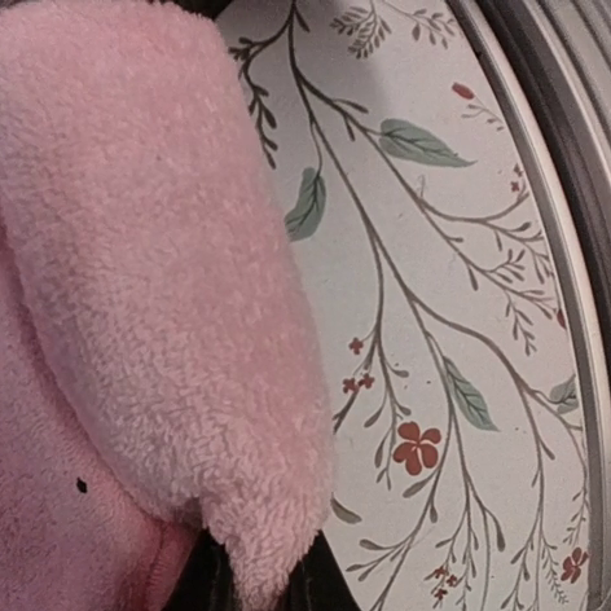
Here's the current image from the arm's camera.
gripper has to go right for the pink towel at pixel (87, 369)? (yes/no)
no

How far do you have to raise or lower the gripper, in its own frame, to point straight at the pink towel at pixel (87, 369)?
Nudge it 4 cm up.

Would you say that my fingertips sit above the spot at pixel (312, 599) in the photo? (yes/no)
Yes.

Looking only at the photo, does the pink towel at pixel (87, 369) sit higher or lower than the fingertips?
The pink towel at pixel (87, 369) is higher in the photo.

